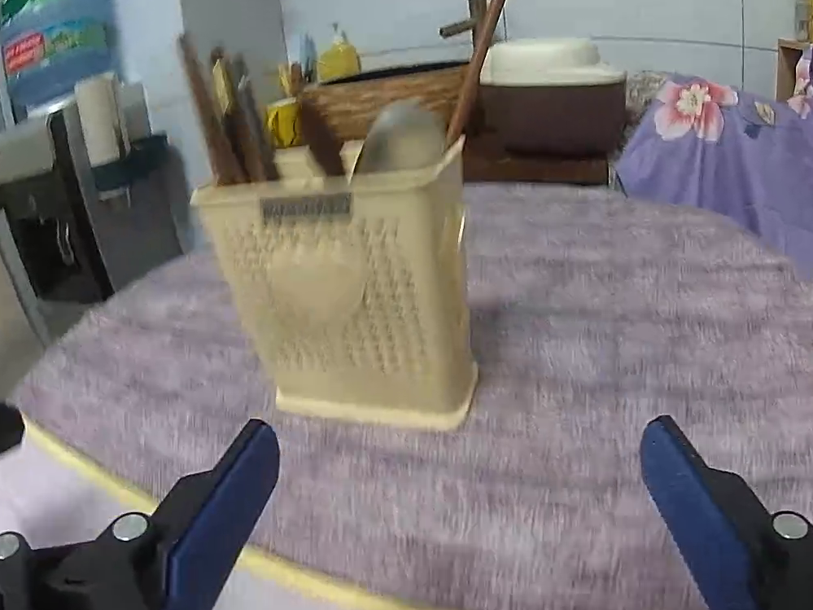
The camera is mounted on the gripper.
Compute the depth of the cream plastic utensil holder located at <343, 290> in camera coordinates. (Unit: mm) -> Approx. 249 mm.
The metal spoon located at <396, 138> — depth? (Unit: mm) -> Approx. 210 mm.
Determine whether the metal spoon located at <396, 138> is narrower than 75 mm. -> Yes.
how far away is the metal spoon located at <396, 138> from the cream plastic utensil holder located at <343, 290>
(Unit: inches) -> Approx. 3.3 in.
